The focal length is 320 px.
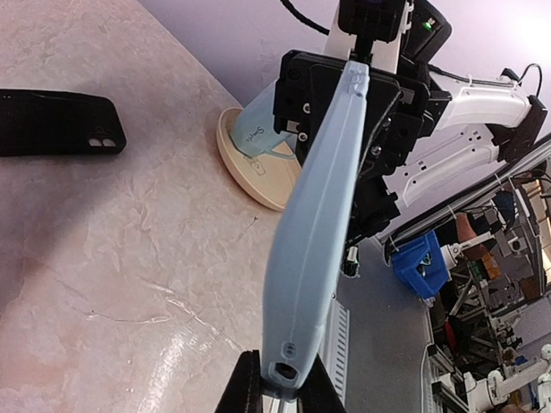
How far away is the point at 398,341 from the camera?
1.928 ft

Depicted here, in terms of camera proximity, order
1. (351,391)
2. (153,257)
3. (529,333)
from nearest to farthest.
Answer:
(153,257) → (351,391) → (529,333)

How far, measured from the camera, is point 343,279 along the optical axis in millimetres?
540

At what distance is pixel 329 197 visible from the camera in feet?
0.215

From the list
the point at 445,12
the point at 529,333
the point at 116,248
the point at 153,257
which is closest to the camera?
the point at 116,248

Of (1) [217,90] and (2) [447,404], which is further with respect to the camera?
(2) [447,404]

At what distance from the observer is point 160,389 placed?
213 mm

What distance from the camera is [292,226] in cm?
6.3

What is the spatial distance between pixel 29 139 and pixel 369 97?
0.277 m

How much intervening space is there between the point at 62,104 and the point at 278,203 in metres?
0.341

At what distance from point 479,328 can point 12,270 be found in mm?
3865

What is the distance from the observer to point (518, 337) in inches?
102.40

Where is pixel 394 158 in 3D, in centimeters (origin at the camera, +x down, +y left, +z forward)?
(-3.3, -8.1, 20.5)

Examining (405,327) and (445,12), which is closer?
(445,12)

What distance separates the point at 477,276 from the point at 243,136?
13.286 feet

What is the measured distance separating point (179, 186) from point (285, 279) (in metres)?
0.318

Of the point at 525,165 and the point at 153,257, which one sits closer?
the point at 153,257

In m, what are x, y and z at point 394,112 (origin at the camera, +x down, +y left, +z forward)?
(-0.061, -0.077, 0.188)

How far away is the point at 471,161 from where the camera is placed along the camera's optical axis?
0.421m

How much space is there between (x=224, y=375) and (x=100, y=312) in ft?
0.422

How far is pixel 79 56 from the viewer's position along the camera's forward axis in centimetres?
31.8

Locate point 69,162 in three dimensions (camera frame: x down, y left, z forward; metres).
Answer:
(-0.042, 0.194, 0.252)

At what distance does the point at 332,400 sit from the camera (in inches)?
2.50
